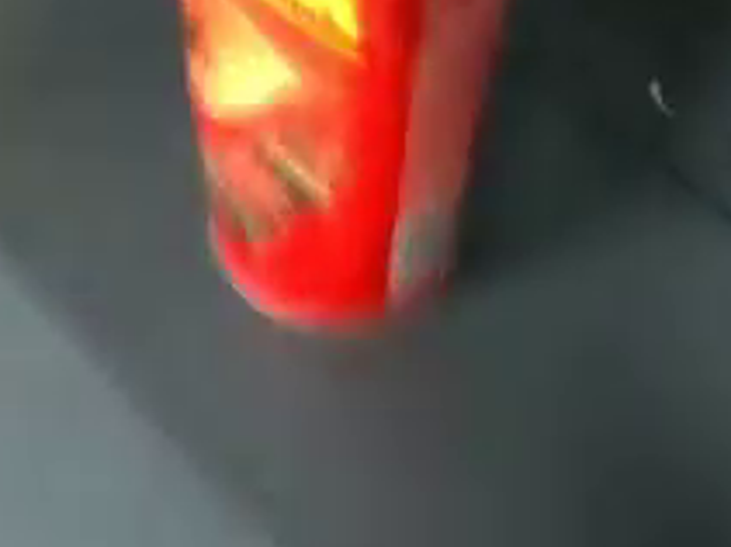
1. The spot at pixel (414, 372) and the spot at pixel (81, 25): which of them is farther from the lens?
the spot at pixel (81, 25)
2. The spot at pixel (705, 29) and the spot at pixel (573, 84): which of them is farther from the lens?
the spot at pixel (573, 84)
3. Say the depth of the spot at pixel (344, 341). Give it in inches.
11.9 in
4. More than 16 in between the camera and the spot at pixel (420, 351)?
nope
5. Q: distance between the spot at pixel (420, 351) and the spot at pixel (81, 25) (inches)?
6.0 in
6. Quick check: how far is the spot at pixel (344, 341) from the spot at pixel (573, 84) (inches)?
4.1 in
7. How far away does the spot at pixel (109, 237) sit from the point where this was shot (inches)?
12.4 in
8. How far is the spot at pixel (414, 372) located from the spot at pixel (705, 29) (inches)?
4.5 in
